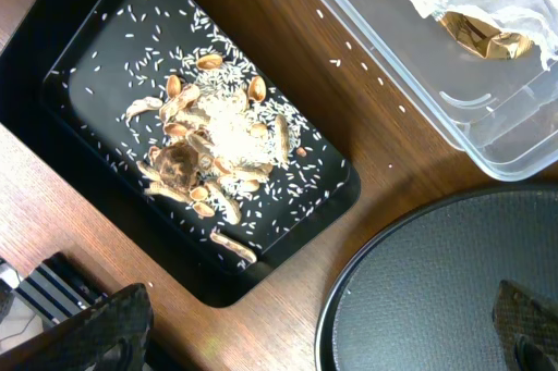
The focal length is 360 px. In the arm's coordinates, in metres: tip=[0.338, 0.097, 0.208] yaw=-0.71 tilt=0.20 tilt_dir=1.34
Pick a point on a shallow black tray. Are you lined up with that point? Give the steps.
Shallow black tray: pixel (59, 116)
Where the gripper would land: (349, 146)
Gap right in the image ≈ -0.267 m
Gap up in the image ≈ 0.021 m
Image right, in the arm's axes = (cos(yaw), sin(yaw)) = (cos(-0.71), sin(-0.71)) = (0.758, -0.652)
Image up, in the arm's axes = (-sin(yaw), cos(yaw)) = (0.652, 0.758)
Move = gap right * image right + gap up * image up = -0.267 * (0.758, -0.652) + 0.021 * (0.652, 0.758) = (-0.189, 0.190) m
New position = tip + move = (0.338, 0.097) + (-0.189, 0.190) = (0.149, 0.287) m
Length of the move = sqrt((-0.189)^2 + 0.190^2) = 0.268 m
Lined up (within 0.02 m)? 0.268 >= 0.02, so no
